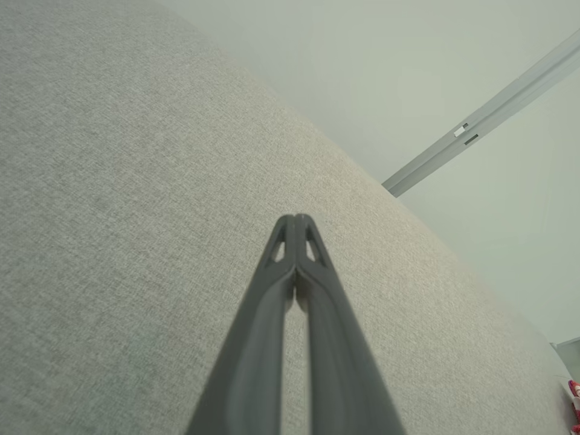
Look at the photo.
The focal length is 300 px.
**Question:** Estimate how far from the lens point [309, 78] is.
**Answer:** Close to 66.6cm.

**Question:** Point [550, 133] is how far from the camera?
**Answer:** The depth is 63.9cm.

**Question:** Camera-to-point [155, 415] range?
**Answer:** The depth is 12.3cm.

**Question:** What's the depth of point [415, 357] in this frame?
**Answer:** 24.1cm from the camera.

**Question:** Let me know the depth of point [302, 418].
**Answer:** 15.9cm or so.

